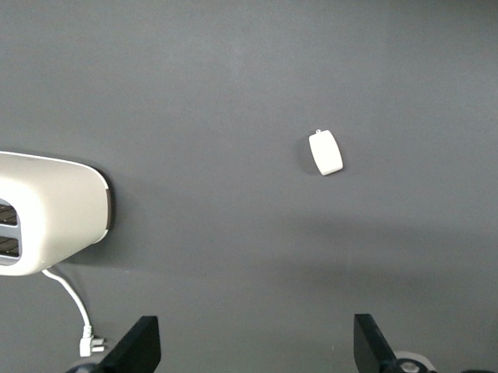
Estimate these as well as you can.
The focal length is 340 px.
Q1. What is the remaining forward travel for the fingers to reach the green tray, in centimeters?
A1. not in frame

